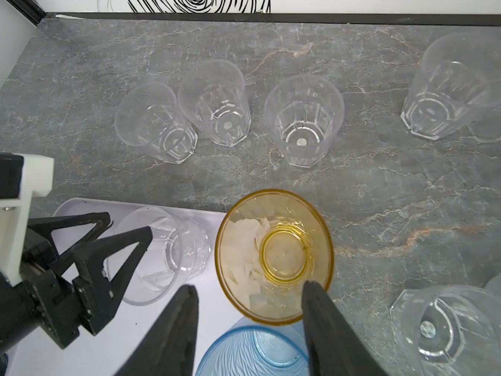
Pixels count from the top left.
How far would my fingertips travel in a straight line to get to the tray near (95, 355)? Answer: 0.334 m
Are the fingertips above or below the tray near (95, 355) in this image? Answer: above
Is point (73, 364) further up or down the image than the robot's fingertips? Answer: down
